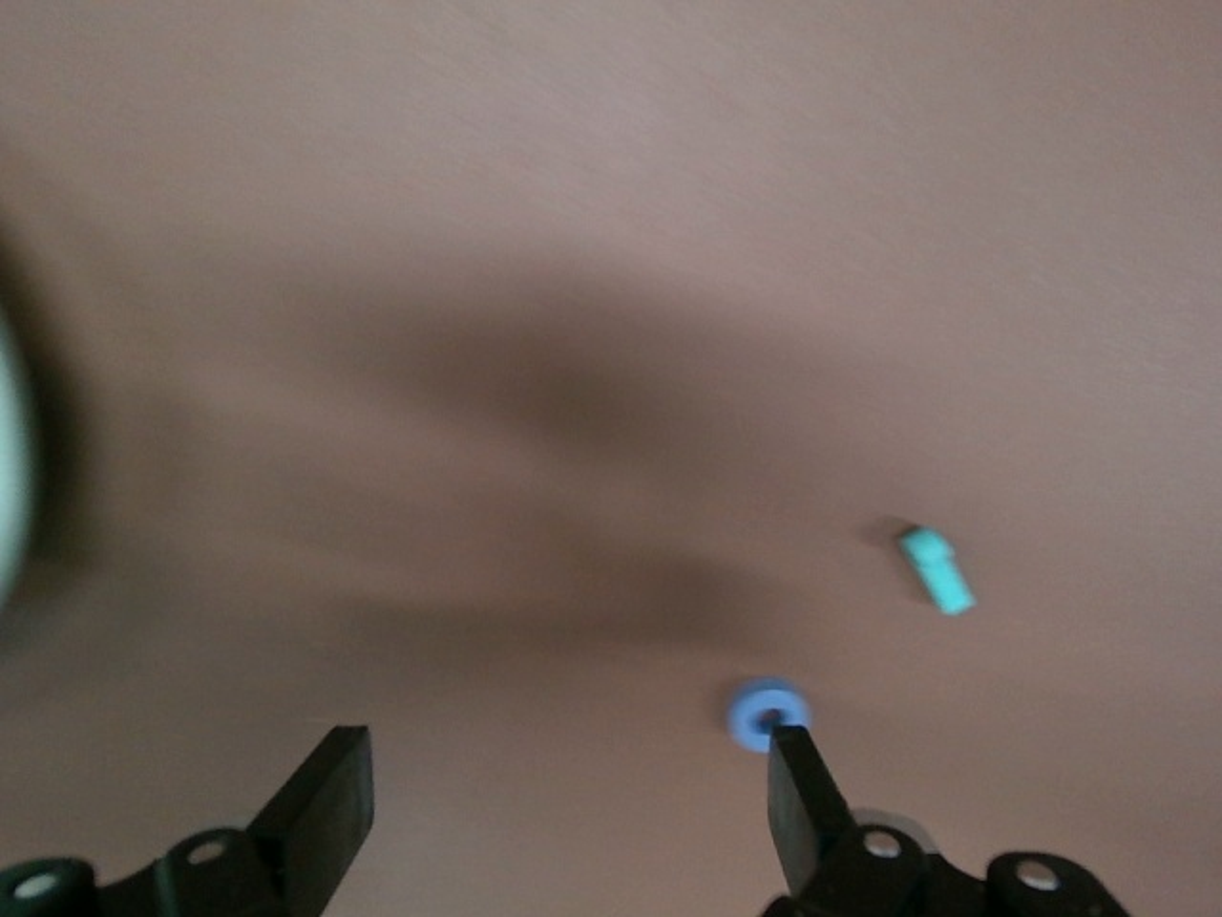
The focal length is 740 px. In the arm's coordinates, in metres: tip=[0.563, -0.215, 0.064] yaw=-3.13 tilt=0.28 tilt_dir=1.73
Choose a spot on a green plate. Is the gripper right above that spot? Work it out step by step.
Green plate: pixel (6, 449)
Going straight down, the gripper lands at: (573, 586)
Gap right in the picture ≈ -0.138 m
Gap up in the picture ≈ 0.059 m
Picture right, in the arm's axes = (cos(yaw), sin(yaw)) = (cos(-3.13), sin(-3.13)) = (-1.000, -0.012)
Picture up, in the arm's axes = (-sin(yaw), cos(yaw)) = (0.012, -1.000)
Move = gap right * picture right + gap up * picture up = -0.138 * (-1.000, -0.012) + 0.059 * (0.012, -1.000) = (0.139, -0.057) m
New position = tip + move = (0.563, -0.215) + (0.139, -0.057) = (0.702, -0.272) m
Distance to move = sqrt(0.139^2 + (-0.057)^2) = 0.150 m
Lined up (within 0.02 m)? 0.150 >= 0.02, so no
